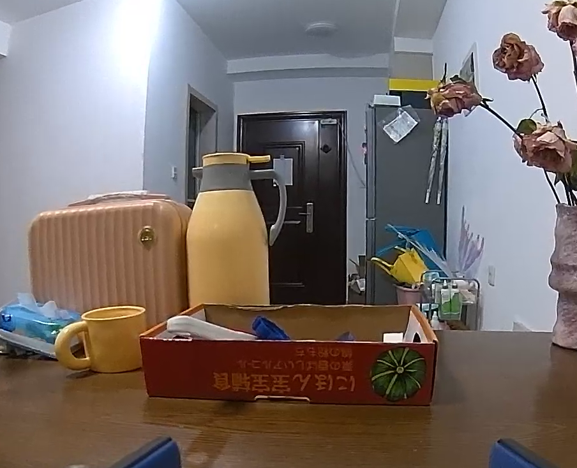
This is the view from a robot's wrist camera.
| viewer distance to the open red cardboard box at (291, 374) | 0.5 meters |
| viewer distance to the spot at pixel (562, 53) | 1.2 meters |
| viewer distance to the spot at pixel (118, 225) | 0.8 meters |
